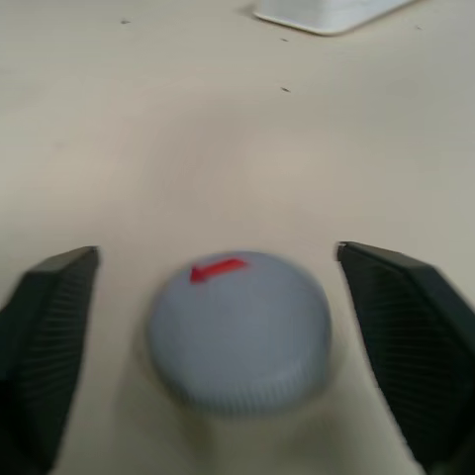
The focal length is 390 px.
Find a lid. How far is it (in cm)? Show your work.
Location: (240, 330)
Opposite edges: (146, 332), (331, 332)
Size in the image = 331 - 146 = 185 px
Physical size ≈ 4.5 cm
Depth = focal length * physical size / size in the image = 390 * 4.5 / 185 = 9.5 cm
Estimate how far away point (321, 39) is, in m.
0.263
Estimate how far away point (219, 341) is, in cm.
9.0
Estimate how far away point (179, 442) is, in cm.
8.8
